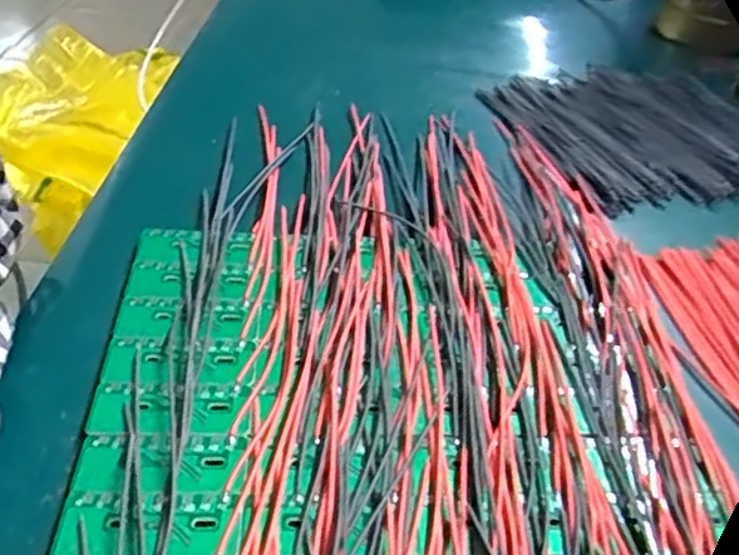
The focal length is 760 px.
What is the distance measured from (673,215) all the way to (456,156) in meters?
0.103

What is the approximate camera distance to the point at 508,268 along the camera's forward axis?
29.7cm

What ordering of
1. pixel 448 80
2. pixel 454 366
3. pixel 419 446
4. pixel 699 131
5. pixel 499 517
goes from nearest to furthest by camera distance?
pixel 499 517
pixel 419 446
pixel 454 366
pixel 699 131
pixel 448 80

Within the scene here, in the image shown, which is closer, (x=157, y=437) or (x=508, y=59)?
(x=157, y=437)

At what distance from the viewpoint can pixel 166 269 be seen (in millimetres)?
286

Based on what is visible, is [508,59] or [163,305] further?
[508,59]

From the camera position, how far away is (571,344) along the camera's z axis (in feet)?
0.878

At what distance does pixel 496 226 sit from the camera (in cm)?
31.7

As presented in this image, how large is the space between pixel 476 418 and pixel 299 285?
0.280 feet

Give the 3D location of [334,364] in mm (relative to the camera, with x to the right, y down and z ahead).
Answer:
(-12, 29, 255)

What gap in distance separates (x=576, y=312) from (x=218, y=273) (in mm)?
134

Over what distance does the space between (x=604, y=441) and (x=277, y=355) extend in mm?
109

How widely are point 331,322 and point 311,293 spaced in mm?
19

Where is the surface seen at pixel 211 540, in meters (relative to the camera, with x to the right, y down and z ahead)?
(-0.043, 0.071, 0.207)

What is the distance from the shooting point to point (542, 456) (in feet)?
0.761

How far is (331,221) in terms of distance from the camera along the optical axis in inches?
12.25

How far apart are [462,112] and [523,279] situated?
0.145 metres

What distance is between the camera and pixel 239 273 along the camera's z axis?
0.944 ft

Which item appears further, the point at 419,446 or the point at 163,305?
the point at 163,305

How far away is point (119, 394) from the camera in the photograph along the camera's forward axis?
24.1 centimetres

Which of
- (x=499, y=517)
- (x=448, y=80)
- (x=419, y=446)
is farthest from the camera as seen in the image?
(x=448, y=80)

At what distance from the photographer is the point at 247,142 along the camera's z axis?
0.377 m

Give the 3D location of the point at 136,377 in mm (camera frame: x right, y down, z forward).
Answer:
(-75, 32, 246)
